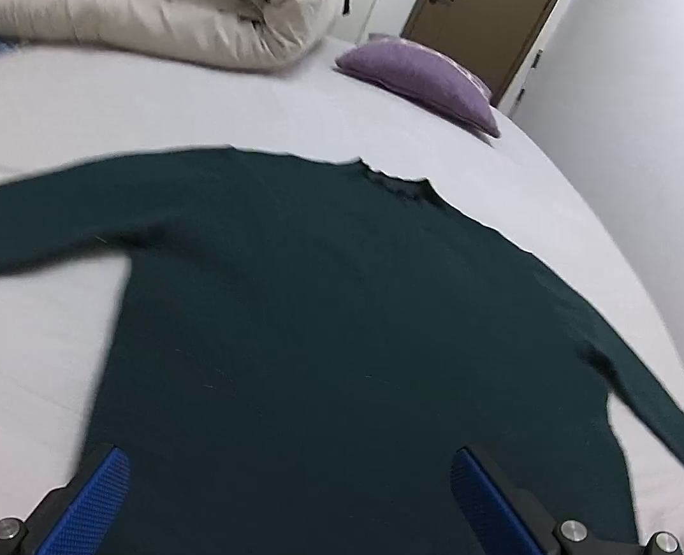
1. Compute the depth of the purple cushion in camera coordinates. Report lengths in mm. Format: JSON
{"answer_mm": 847}
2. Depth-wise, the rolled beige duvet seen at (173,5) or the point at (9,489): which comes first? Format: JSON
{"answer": "point at (9,489)"}
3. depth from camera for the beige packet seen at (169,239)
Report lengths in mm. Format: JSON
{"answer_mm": null}
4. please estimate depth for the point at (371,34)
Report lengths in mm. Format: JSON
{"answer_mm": 1054}
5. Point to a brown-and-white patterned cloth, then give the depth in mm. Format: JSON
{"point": null, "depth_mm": null}
